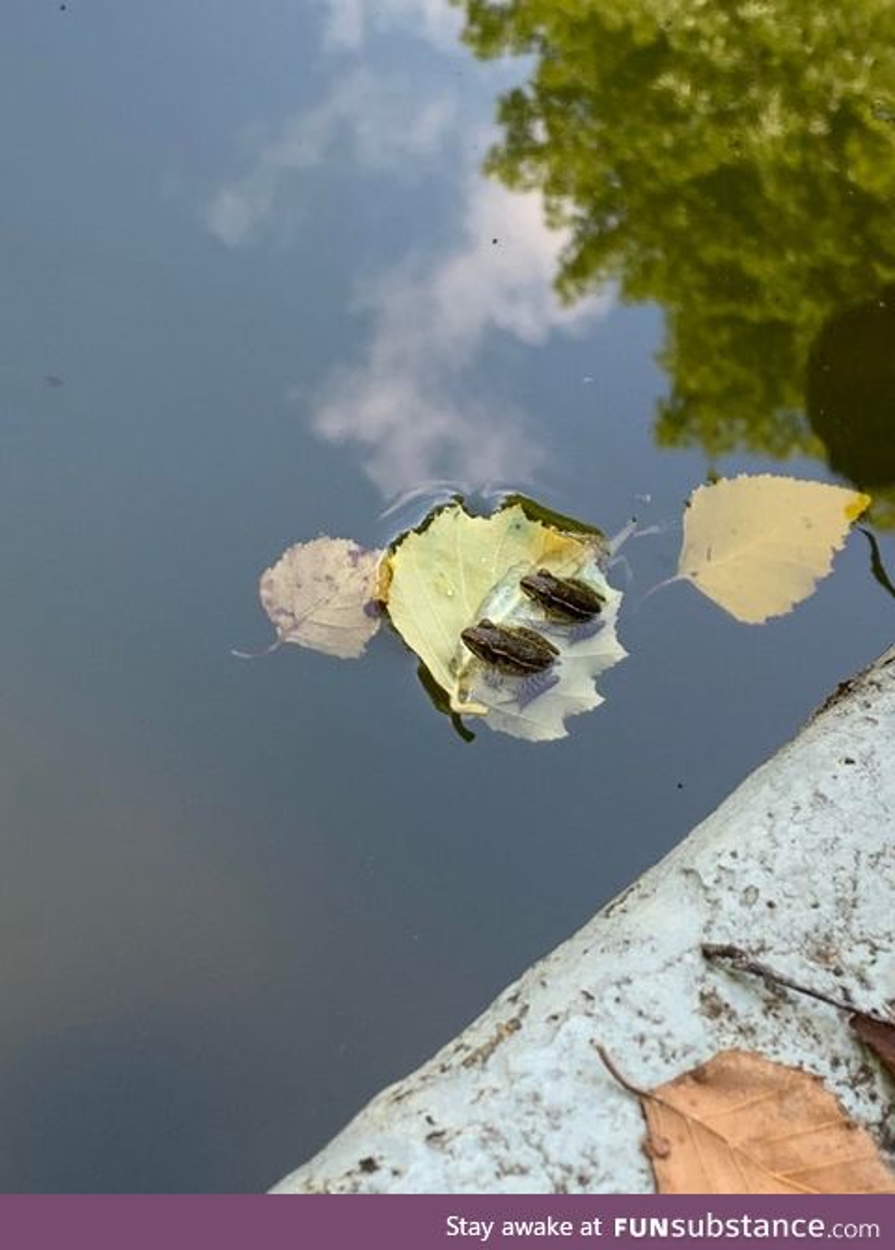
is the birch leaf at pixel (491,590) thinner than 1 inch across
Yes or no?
No.
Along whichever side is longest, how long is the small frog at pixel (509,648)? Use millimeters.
I'd say 16 millimeters.
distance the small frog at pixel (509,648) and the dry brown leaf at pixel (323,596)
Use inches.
1.3 inches
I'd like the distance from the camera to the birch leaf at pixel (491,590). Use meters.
I'd estimate 0.356 meters.
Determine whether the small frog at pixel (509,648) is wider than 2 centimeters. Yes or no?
No.
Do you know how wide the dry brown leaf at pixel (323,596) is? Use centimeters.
Somewhere near 2.0 centimeters.
